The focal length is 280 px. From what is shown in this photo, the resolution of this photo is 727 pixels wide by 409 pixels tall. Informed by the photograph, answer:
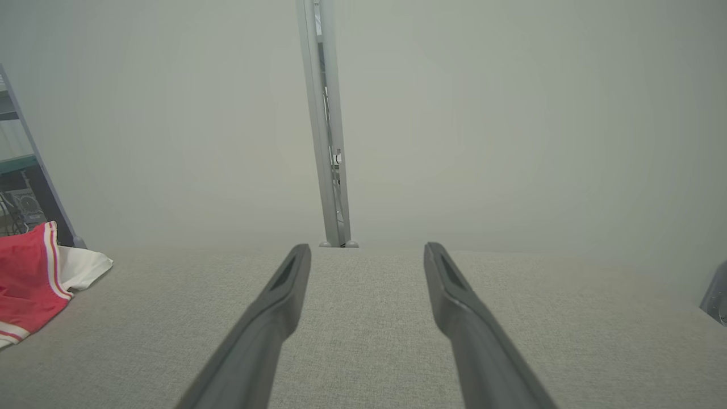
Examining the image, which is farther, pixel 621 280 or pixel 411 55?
pixel 411 55

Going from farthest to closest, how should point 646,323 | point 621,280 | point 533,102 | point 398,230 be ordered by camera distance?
point 398,230 → point 533,102 → point 621,280 → point 646,323

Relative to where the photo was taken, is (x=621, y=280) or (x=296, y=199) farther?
(x=296, y=199)

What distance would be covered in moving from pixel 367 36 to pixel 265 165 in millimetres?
409

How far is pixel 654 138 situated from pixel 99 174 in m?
1.479

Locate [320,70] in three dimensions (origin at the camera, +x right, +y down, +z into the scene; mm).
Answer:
(-101, -323, 661)

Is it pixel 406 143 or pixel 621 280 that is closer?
pixel 621 280

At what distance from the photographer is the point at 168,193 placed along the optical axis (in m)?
0.845

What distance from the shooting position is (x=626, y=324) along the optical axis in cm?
29.4

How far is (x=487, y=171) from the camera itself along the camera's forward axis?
25.98 inches

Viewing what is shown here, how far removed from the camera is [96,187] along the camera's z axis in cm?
88.7

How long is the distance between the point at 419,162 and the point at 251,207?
488 millimetres

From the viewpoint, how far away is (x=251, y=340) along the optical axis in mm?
66

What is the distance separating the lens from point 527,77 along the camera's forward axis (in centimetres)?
57.6

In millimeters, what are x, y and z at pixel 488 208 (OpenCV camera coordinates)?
(310, 6, 691)

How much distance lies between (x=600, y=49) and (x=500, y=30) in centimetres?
19.7

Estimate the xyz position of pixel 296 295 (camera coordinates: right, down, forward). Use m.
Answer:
(-0.020, 0.027, 0.086)

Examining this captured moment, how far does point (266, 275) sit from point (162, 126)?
25.03 inches

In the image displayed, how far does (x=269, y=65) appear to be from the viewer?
0.667 meters

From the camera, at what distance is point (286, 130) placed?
28.18 inches

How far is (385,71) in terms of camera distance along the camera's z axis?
630mm

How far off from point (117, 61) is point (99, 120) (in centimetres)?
19.1

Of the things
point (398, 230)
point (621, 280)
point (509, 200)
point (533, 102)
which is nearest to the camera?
point (621, 280)
